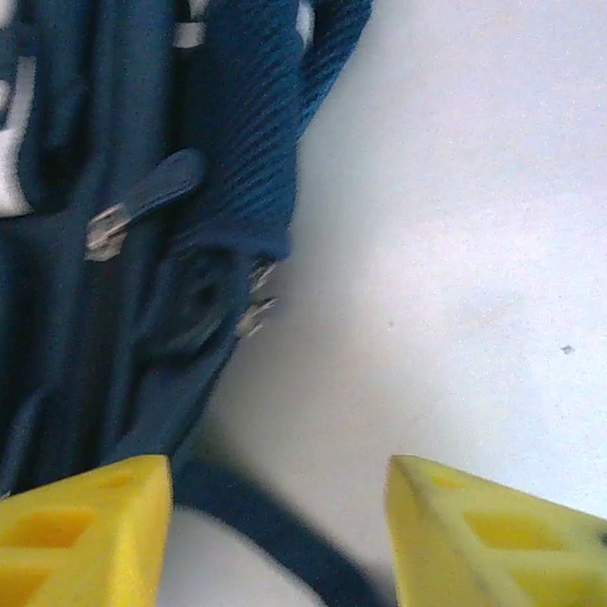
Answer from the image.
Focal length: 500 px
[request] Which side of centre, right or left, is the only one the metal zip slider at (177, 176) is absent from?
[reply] right
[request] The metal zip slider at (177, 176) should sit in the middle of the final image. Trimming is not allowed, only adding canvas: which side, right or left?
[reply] left
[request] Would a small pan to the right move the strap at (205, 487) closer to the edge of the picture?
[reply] yes
